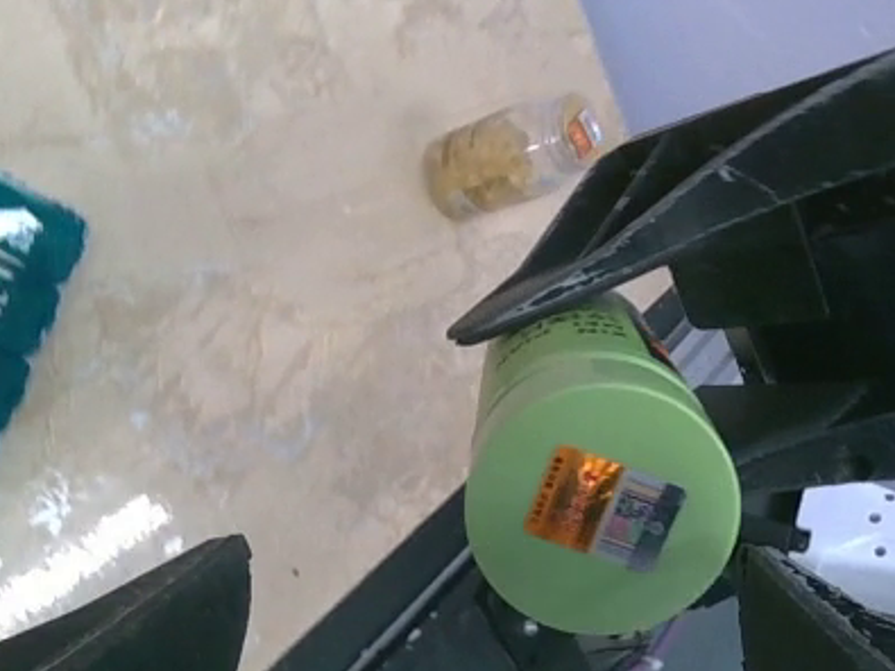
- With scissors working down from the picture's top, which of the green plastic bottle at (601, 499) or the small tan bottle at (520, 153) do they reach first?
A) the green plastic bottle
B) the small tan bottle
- B
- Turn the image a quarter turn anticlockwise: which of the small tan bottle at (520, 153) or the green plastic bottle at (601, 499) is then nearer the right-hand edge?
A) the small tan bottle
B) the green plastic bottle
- B
